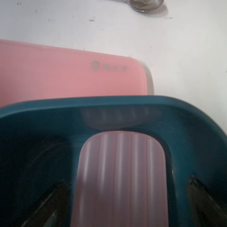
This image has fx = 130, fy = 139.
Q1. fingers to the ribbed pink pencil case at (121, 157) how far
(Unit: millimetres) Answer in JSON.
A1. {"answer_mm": 19}

